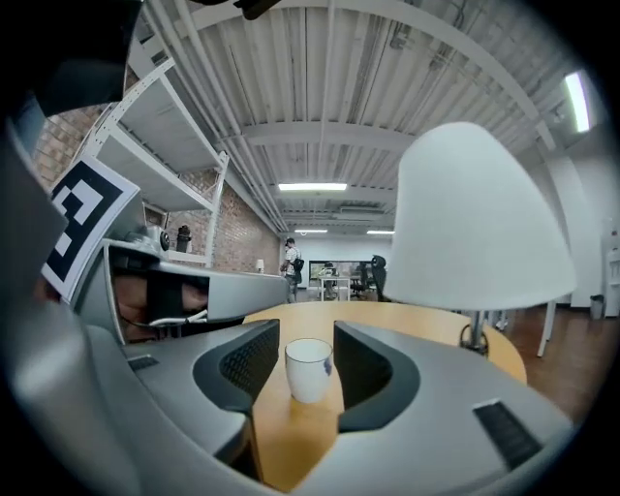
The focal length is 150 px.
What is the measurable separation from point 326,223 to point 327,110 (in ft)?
11.815

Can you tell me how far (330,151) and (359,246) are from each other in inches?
144.24

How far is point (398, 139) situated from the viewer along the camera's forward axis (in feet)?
5.409

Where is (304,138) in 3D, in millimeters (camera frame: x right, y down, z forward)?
(-53, -1459, 1699)

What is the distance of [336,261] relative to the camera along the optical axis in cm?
511.2

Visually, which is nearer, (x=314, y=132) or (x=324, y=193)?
(x=314, y=132)

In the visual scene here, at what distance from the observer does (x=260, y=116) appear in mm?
1593

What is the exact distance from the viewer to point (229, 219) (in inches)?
92.94

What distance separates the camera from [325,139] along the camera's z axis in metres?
1.711

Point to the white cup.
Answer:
[308,368]

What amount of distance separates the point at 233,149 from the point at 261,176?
29.05 inches

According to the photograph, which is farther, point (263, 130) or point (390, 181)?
point (390, 181)

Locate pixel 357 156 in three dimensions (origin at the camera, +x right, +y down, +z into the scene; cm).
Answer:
(90.2, -165.3, 235.7)

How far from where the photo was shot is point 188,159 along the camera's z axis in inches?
37.20

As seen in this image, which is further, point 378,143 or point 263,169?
point 263,169

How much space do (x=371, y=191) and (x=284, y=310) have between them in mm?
3513

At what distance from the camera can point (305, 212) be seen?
15.780 ft

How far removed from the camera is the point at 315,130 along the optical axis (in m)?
1.646
